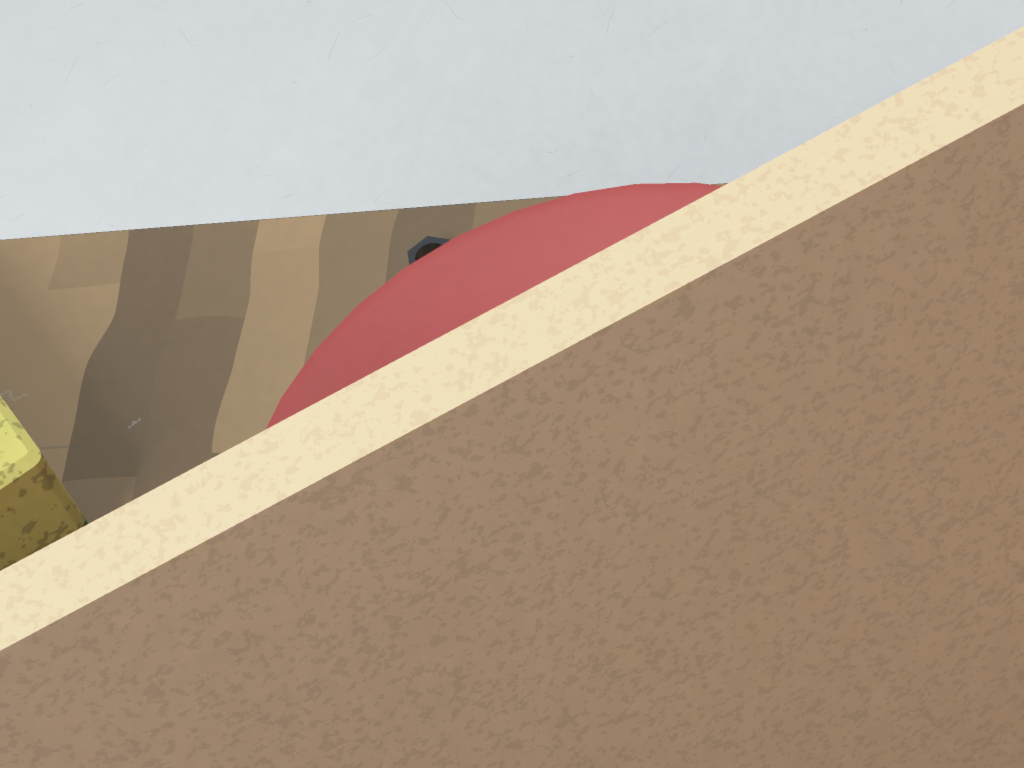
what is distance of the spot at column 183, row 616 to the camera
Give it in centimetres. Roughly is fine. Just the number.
32
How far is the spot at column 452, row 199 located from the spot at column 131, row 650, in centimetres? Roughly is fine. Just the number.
136
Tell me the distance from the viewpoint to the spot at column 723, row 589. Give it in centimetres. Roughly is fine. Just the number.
36
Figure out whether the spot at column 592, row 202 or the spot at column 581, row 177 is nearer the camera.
spot at column 592, row 202
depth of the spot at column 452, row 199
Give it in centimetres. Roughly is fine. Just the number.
168
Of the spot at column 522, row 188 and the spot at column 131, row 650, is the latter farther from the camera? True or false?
false
